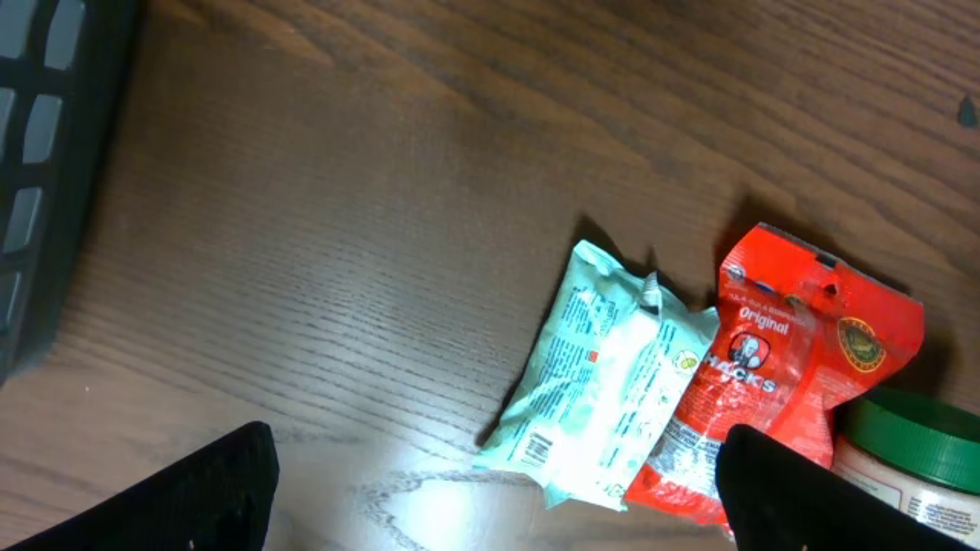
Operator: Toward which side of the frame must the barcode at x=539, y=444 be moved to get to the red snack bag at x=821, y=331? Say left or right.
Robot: right
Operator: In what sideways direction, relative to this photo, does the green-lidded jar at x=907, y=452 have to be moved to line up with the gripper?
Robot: left
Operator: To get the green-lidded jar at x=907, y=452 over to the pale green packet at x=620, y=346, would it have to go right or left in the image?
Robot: left
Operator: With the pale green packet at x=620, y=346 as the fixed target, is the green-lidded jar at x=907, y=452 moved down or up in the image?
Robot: up
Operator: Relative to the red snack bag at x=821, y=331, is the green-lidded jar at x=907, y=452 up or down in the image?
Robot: down
